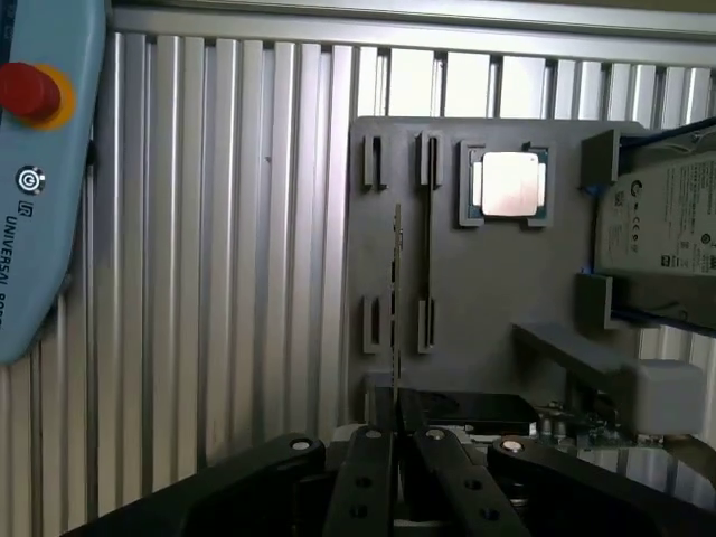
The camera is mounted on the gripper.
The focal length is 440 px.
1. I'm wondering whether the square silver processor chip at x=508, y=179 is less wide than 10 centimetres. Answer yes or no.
Yes
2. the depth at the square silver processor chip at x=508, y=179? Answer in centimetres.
Depth: 29.2 centimetres.
